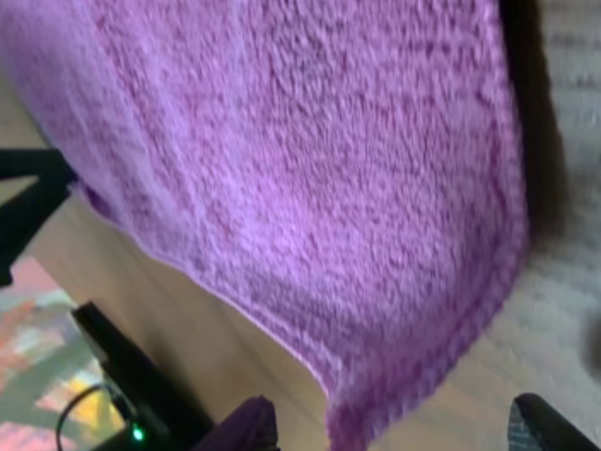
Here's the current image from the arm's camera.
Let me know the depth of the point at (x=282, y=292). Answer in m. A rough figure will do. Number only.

0.17

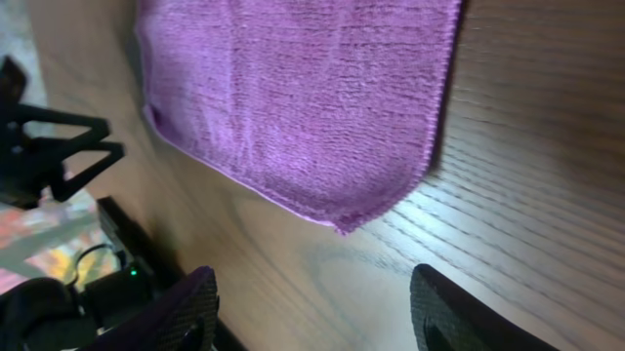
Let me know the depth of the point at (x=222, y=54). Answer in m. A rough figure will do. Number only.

0.23

